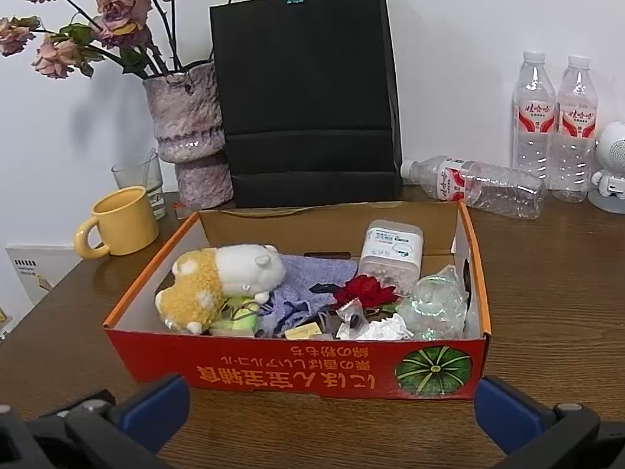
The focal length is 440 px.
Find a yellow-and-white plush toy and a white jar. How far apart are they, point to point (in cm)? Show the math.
Yellow-and-white plush toy: at (209, 276), depth ≈ 43.0 cm
White jar: at (393, 246), depth ≈ 46.4 cm
Offset in the image plane ≈ 19.0 cm
Depth offset = 46.4 - 43.0 = 3.4 cm
Straight-line distance = √(offset in the image plane² + depth offset²) = √(19.0² + 3.4²) = 19.3 cm
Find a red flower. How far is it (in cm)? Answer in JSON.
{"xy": [367, 290], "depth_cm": 42.2}
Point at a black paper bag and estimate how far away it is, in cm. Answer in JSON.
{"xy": [304, 65], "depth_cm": 55.0}
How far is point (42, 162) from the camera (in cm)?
91.0
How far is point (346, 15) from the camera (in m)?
0.497
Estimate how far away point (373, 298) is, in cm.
41.8
